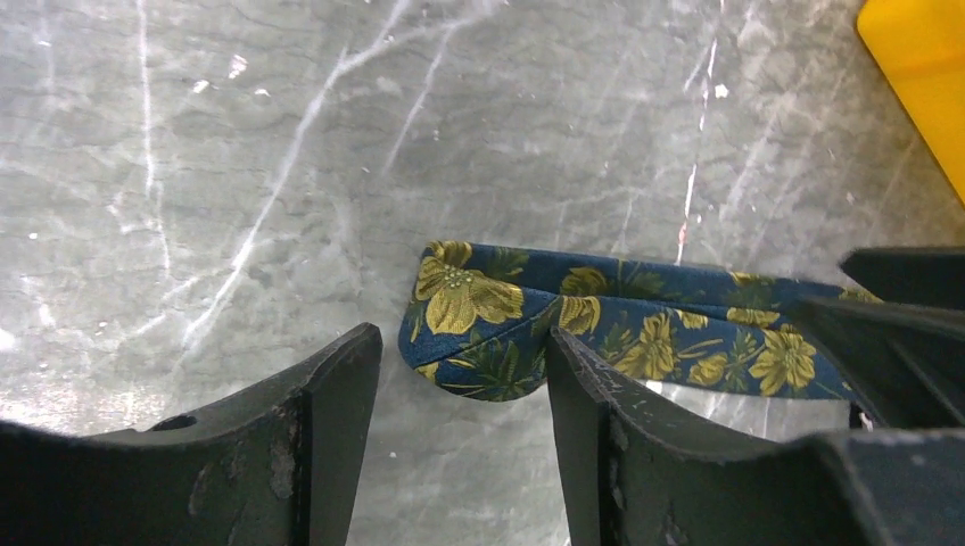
(1) I need to center on the yellow tray at (909, 29). Shift left or right?
Solution: Relative to my fingers, the yellow tray at (909, 29) is on my right.
(2) Advance the TCP 5 inches along its approach direction: would it remain short of the yellow tray at (909, 29)?
Solution: Yes.
